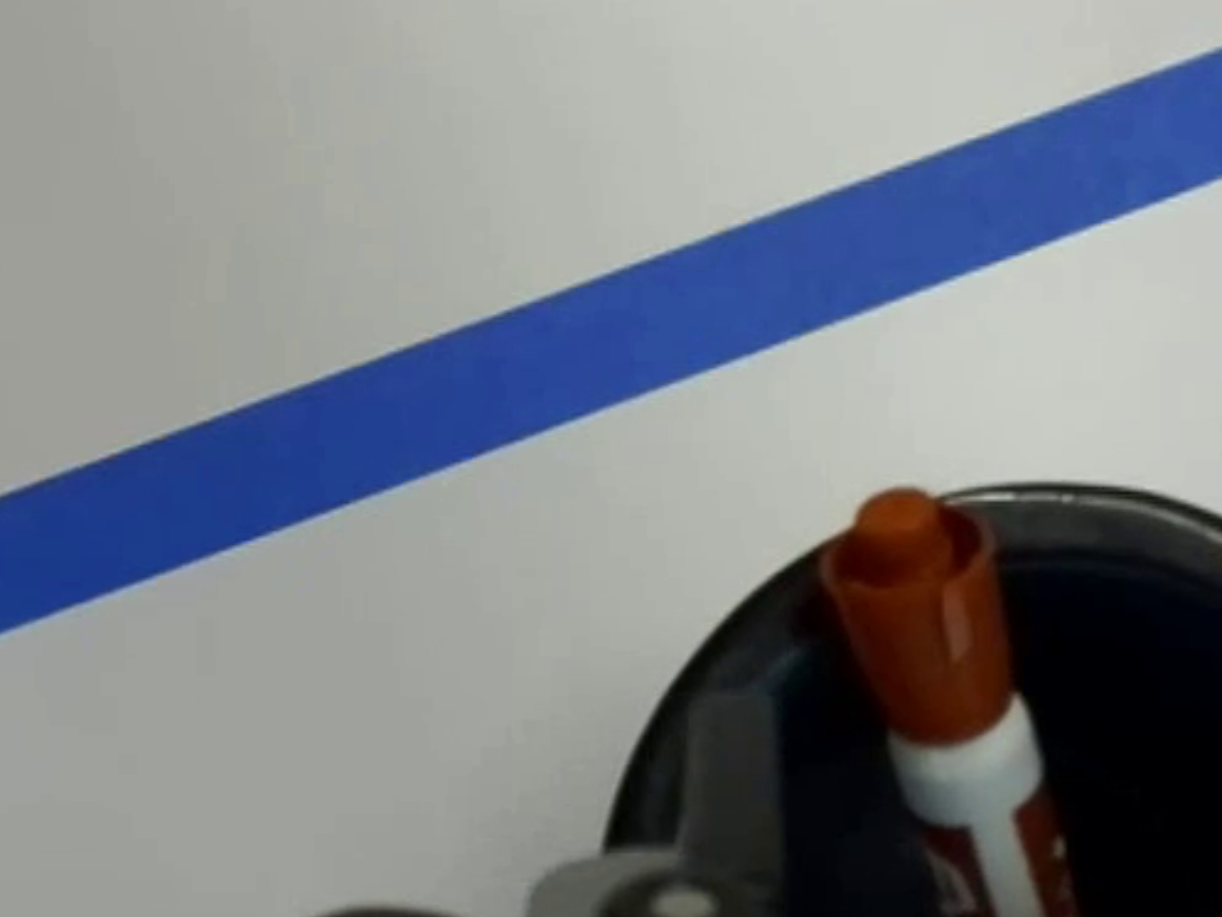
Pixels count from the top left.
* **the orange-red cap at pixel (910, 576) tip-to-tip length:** 1.1 in
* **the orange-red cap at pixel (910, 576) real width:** 0.7 in
